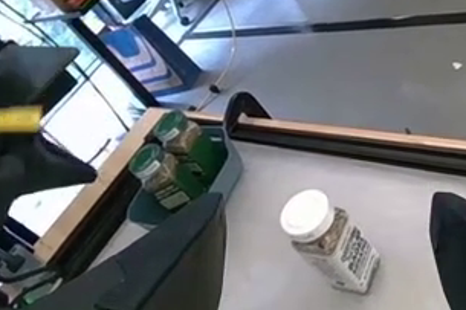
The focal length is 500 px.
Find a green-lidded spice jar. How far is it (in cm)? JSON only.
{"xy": [167, 180], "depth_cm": 60.2}
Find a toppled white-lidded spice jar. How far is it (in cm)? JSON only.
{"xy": [330, 243], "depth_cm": 40.8}
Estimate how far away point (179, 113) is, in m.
0.638
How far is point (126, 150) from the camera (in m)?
0.864
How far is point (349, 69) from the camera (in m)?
2.317
